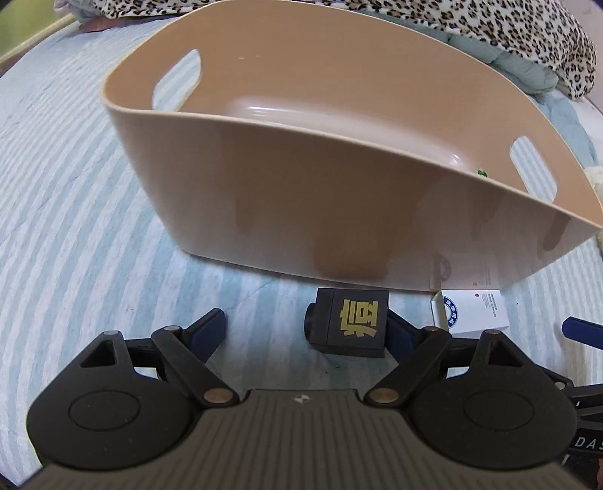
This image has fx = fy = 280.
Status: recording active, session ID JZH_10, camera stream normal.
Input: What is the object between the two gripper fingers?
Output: a black box with a gold symbol
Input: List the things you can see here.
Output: tan plastic bin, black box with gold symbol, small white box, striped bedding, leopard-print fabric, black gripper
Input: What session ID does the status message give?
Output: JZH_10
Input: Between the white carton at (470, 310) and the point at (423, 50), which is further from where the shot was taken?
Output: point at (423, 50)
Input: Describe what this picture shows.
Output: A black gripper is open around a small dark box on striped bedding, with a big open container just beyond it.
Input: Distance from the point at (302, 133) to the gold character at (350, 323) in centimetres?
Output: 8.7
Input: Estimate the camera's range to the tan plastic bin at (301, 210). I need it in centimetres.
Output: 10.3
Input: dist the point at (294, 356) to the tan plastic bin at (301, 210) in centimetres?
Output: 8.6
